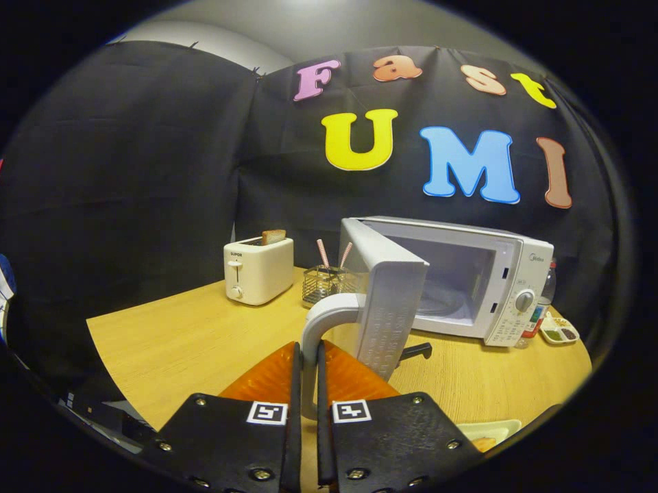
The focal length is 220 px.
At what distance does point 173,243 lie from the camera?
75.1 cm

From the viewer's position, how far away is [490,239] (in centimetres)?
30.7

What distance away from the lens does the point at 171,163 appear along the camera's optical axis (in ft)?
2.231

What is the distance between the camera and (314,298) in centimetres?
55.1

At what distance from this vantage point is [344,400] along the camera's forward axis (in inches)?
2.84

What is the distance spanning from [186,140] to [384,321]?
1.033 metres

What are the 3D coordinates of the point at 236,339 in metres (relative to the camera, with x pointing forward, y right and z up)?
(0.370, -0.176, -0.205)

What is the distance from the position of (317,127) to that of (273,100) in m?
0.383

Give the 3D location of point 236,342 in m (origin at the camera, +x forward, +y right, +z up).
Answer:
(0.362, -0.173, -0.207)

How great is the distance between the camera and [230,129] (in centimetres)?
88.0

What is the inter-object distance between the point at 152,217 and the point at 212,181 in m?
0.330

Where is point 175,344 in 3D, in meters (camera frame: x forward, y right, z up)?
(0.314, -0.290, -0.213)

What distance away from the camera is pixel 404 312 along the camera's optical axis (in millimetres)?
114

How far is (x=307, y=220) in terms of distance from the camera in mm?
898

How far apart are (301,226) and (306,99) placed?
0.703 meters

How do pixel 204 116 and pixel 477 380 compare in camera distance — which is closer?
pixel 477 380

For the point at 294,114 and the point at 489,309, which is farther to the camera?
the point at 294,114

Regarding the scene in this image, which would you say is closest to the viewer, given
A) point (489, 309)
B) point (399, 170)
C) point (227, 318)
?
point (489, 309)

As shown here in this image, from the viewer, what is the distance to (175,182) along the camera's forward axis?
0.720m

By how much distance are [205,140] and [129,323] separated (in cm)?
88.6

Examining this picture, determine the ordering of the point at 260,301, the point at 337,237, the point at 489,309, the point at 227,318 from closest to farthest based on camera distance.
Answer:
the point at 489,309 < the point at 227,318 < the point at 260,301 < the point at 337,237

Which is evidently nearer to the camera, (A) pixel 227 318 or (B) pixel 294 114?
(A) pixel 227 318

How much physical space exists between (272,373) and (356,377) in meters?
0.041
